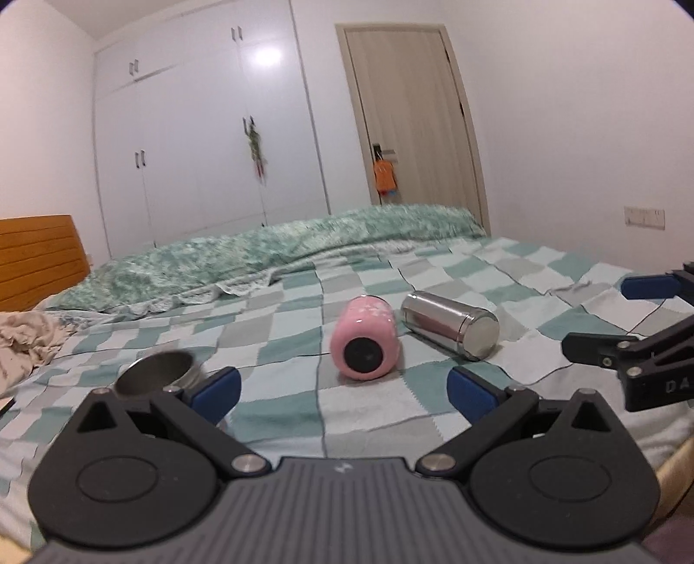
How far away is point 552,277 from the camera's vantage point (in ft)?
1.835

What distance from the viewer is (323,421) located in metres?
0.305

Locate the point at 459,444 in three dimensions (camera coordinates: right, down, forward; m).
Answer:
(0.027, 0.036, 0.067)

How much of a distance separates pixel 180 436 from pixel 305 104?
236.8cm

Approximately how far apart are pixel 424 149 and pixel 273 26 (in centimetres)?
152.5

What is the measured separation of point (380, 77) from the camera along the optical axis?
6.652 ft

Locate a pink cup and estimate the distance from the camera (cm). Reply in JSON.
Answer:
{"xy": [367, 339], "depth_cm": 36.3}

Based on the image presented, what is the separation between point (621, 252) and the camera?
120.4 centimetres

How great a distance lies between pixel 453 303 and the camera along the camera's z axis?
41.8 cm

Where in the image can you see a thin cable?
(554, 372)

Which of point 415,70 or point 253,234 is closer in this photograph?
point 253,234

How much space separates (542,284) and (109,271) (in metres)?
1.444

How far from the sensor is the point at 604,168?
1.167 metres

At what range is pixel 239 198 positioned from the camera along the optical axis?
6.896 feet

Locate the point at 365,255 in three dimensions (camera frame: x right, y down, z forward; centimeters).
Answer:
(6.1, -10.6, 101.1)

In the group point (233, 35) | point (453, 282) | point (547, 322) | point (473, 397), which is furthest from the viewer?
point (233, 35)

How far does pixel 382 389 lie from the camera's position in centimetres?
34.7

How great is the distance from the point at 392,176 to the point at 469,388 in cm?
222.3

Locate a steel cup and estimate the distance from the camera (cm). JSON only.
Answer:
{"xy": [451, 325], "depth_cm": 38.3}

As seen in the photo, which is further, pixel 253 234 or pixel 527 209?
pixel 527 209
